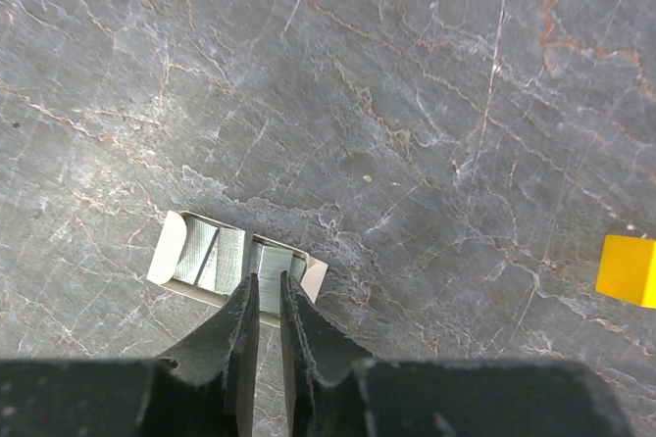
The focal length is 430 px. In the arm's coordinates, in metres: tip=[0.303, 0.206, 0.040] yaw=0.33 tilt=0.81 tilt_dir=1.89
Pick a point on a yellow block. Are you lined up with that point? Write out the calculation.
Yellow block: pixel (643, 278)
Going straight down, the gripper lands at: (269, 274)
Gap right in the picture: about 0.141 m
Gap up in the picture: about -0.001 m
Picture right, in the arm's axes = (cos(yaw), sin(yaw)) = (cos(0.33), sin(0.33)) = (0.946, 0.324)
Picture up, in the arm's axes = (-sin(yaw), cos(yaw)) = (-0.324, 0.946)
Move = gap right * picture right + gap up * picture up = 0.141 * (0.946, 0.324) + (-0.001) * (-0.324, 0.946) = (0.134, 0.045) m
New position = tip + move = (0.303, 0.206) + (0.134, 0.045) = (0.437, 0.251) m
Length of the move = sqrt(0.134^2 + 0.045^2) = 0.141 m
Lined up (within 0.02 m)? 0.141 >= 0.02, so no
